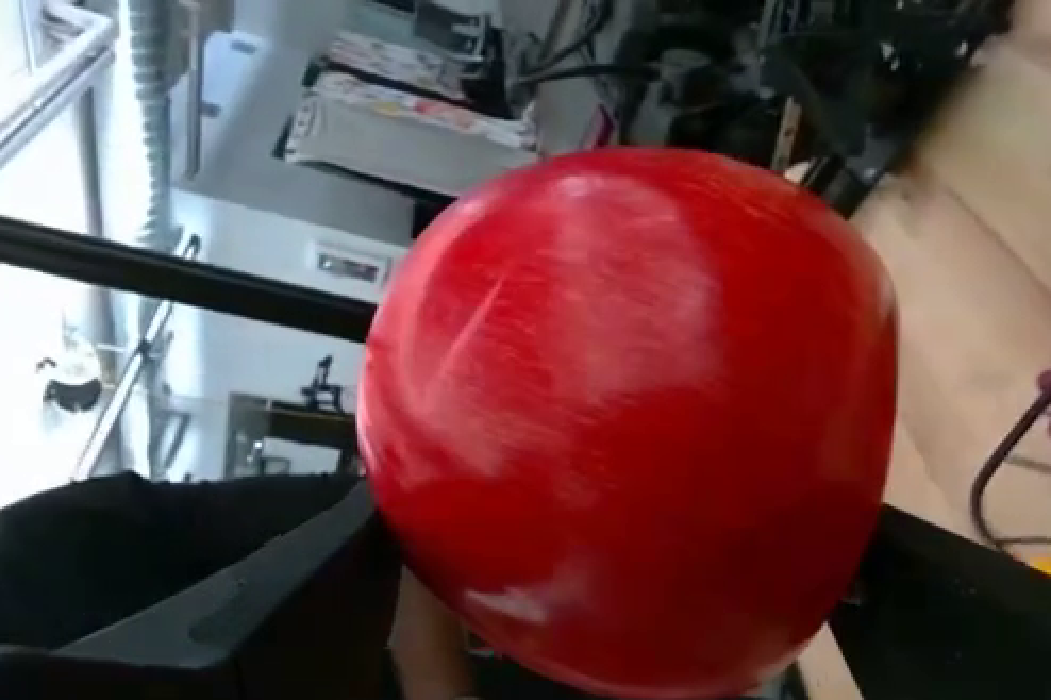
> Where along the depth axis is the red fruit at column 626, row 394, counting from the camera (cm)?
7.6
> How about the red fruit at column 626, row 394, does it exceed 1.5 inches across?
yes
